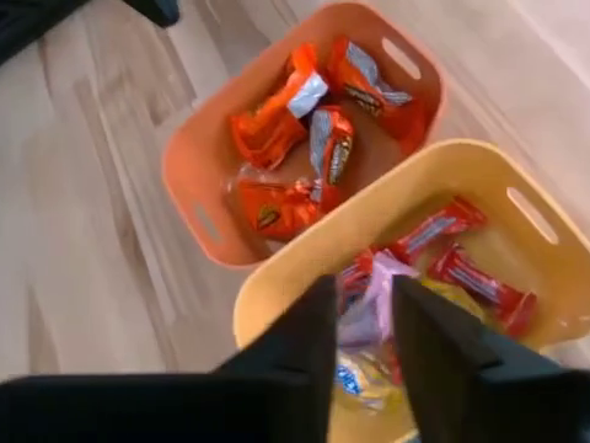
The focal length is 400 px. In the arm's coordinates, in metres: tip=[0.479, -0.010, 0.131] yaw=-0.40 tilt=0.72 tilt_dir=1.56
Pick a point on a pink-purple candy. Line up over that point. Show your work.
Pink-purple candy: pixel (366, 295)
Going straight down, the gripper lands at: (421, 320)
Offset right in the image ≈ -0.026 m
Offset up in the image ≈ 0.012 m
Image right, in the arm's axes = (cos(yaw), sin(yaw)) = (cos(-0.40), sin(-0.40)) = (0.921, -0.389)
Image up, in the arm's axes = (-sin(yaw), cos(yaw)) = (0.389, 0.921)
Move = offset right × image right + offset up × image up = -0.026 × (0.921, -0.389) + 0.012 × (0.389, 0.921) = (-0.019, 0.021) m
Goal = tip + move = (0.479, -0.010) + (-0.019, 0.021) = (0.460, 0.011) m
Distance to move = √((-0.019)² + 0.021²) = 0.028 m
Lined up before moving (within 0.02 m)? 0.028 ≥ 0.02, so no
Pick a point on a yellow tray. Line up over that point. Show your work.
Yellow tray: pixel (569, 266)
Going straight down, the gripper lands at: (421, 320)
Offset right in the image ≈ 0.071 m
Offset up in the image ≈ 0.019 m
Image right, in the arm's axes = (cos(yaw), sin(yaw)) = (cos(-0.40), sin(-0.40)) = (0.921, -0.389)
Image up, in the arm's axes = (-sin(yaw), cos(yaw)) = (0.389, 0.921)
Move = offset right × image right + offset up × image up = 0.071 × (0.921, -0.389) + 0.019 × (0.389, 0.921) = (0.073, -0.010) m
Goal = tip + move = (0.479, -0.010) + (0.073, -0.010) = (0.552, -0.020) m
Distance to move = √(0.073² + (-0.010)²) = 0.074 m
Lined up before moving (within 0.02 m)? 0.074 ≥ 0.02, so no
